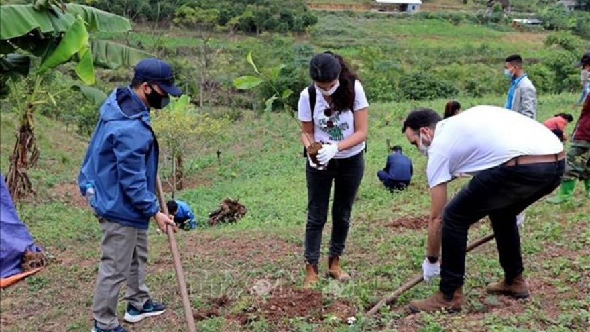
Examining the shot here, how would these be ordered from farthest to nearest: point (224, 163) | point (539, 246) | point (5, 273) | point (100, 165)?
point (224, 163) → point (539, 246) → point (100, 165) → point (5, 273)

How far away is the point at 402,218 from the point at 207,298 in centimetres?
331

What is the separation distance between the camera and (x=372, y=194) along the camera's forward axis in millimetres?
9953

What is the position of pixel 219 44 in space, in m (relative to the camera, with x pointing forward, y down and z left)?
(33.28, -6.77, 4.21)

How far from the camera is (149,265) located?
5.80 m

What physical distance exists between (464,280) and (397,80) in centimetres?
2348

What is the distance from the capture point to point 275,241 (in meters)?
6.36

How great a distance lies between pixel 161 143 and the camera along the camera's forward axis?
46.7ft

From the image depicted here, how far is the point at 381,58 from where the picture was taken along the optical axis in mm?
32688

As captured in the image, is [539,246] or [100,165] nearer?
[100,165]

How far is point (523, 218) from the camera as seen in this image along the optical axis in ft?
18.5

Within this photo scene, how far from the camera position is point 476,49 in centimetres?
4041

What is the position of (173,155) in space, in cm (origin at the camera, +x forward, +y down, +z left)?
(1359, -24, 277)

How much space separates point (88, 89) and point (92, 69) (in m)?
2.22

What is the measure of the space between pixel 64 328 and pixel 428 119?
297cm

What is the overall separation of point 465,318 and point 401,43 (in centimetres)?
4082

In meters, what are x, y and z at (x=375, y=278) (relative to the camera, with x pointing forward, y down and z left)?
(4.80, 0.91, -0.65)

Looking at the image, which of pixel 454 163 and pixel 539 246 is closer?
pixel 454 163

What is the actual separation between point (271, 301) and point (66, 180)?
10135mm

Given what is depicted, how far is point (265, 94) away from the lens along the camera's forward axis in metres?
23.9

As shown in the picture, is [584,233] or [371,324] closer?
[371,324]

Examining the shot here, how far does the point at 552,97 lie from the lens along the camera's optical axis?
19.2 m

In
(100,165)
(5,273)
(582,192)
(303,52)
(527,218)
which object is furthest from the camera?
(303,52)
